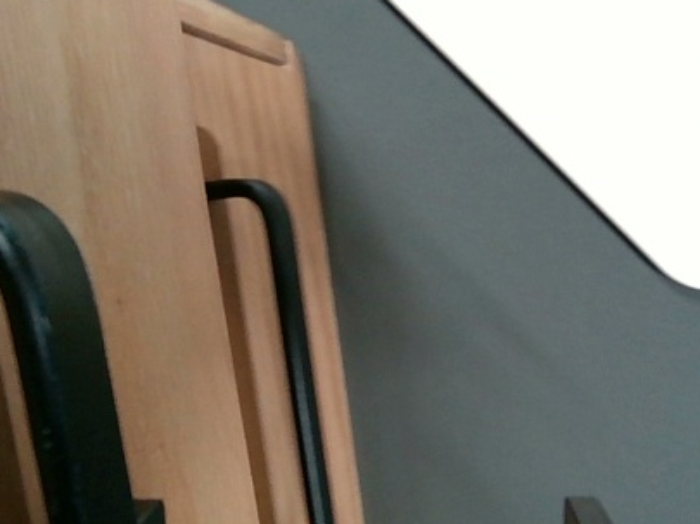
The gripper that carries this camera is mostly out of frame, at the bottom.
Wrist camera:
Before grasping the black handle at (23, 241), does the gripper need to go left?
yes
